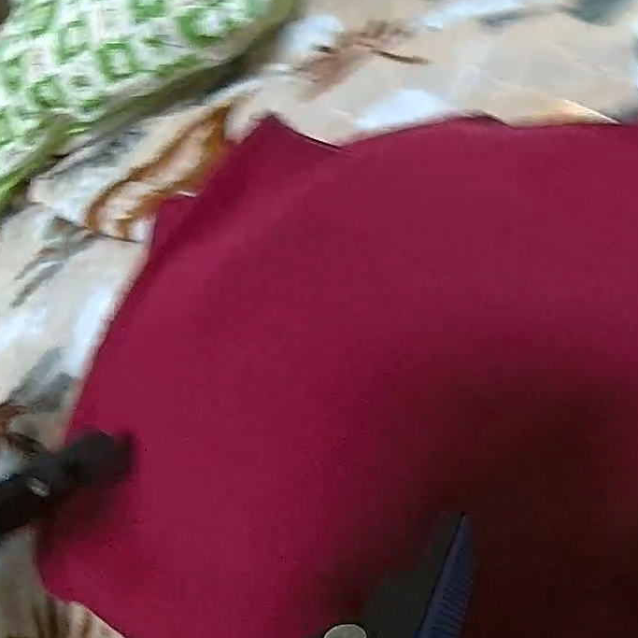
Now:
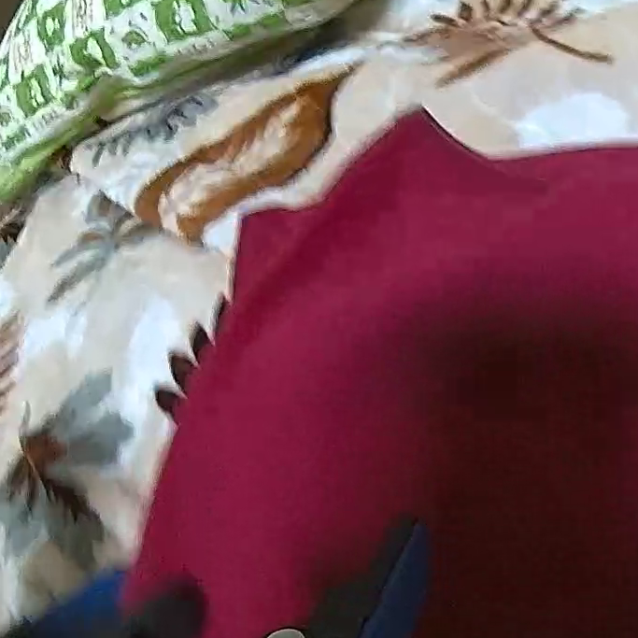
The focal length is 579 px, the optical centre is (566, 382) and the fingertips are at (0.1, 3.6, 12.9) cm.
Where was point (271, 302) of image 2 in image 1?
[164, 268]
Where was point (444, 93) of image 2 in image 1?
[309, 105]
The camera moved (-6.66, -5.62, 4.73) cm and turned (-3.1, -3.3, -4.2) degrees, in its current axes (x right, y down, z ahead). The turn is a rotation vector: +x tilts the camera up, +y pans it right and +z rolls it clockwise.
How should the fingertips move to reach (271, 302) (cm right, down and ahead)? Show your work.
Match in image 1: (164, 268)
Lens distortion: too large to triangulate
Depth ≈ 17.0 cm
Right of the camera ≈ -9.6 cm
Down from the camera ≈ -2.6 cm
From the fingertips = (right, down, depth) - fingertips = (-9.6, -2.6, 17.0) - (0.1, 3.6, 12.9) = (-9.7, -6.2, 4.1) cm
Between the fingers? no
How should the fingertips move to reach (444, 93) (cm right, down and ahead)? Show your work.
Match in image 1: (309, 105)
Lens distortion: too large to triangulate
Depth ≈ 24.4 cm
Right of the camera ≈ -5.7 cm
Down from the camera ≈ -13.6 cm
From the fingertips = (right, down, depth) - fingertips = (-5.7, -13.6, 24.4) - (0.1, 3.6, 12.9) = (-5.8, -17.2, 11.5) cm
Between the fingers? no
